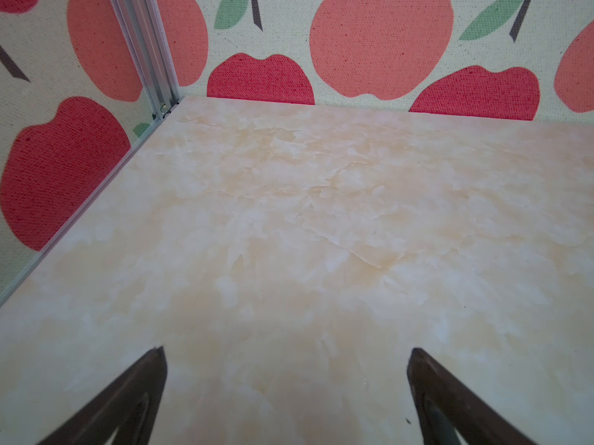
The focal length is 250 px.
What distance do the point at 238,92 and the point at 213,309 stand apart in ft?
1.177

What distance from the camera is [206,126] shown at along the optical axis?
0.329m

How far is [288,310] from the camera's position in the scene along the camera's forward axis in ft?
0.586

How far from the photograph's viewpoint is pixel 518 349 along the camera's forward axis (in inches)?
6.73

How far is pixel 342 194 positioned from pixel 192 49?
12.94 inches

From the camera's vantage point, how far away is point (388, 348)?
0.167 m

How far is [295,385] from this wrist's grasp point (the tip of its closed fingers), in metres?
0.070

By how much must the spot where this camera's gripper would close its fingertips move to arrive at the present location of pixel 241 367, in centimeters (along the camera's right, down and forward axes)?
(-2.9, 3.5, 6.0)

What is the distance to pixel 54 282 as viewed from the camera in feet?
0.596

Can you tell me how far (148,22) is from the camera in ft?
1.120

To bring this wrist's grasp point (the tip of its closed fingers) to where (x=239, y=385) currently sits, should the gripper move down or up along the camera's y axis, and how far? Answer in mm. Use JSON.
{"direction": "down", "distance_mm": 42}

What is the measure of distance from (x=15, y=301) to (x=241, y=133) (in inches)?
10.15

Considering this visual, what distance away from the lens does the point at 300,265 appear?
202 mm

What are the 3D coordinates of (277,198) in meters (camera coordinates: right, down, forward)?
(-0.020, -0.022, 0.249)

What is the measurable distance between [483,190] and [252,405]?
285 mm

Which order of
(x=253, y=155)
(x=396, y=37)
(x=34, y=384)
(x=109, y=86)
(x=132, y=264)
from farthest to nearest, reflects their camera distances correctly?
(x=396, y=37)
(x=109, y=86)
(x=253, y=155)
(x=132, y=264)
(x=34, y=384)

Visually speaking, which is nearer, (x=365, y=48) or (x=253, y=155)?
(x=253, y=155)

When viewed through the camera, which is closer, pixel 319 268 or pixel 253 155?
pixel 319 268

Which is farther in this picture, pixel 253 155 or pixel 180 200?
pixel 253 155

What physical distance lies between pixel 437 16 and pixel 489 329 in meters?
0.357

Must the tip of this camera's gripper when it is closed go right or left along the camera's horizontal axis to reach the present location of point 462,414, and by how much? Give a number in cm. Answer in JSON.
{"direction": "right", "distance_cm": 4.9}

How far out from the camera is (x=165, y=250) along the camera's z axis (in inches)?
8.06

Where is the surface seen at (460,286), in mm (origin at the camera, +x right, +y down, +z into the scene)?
(124, 45, 197)

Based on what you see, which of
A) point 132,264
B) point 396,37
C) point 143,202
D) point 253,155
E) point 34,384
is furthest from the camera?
point 396,37

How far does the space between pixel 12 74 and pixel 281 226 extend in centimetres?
27.4

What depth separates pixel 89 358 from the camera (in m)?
0.152

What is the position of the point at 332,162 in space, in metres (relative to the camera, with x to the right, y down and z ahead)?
(0.040, -0.065, 0.290)
